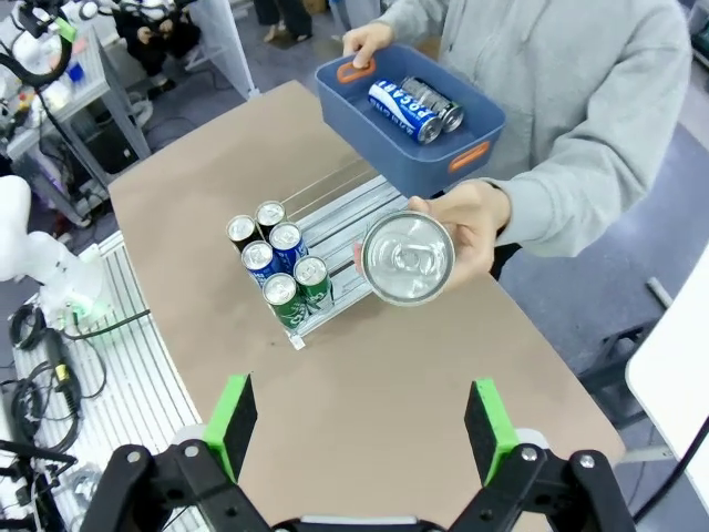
the green can seen at (281, 294) how wide
(in mm) Roughly is fine.
Answer: 47 millimetres
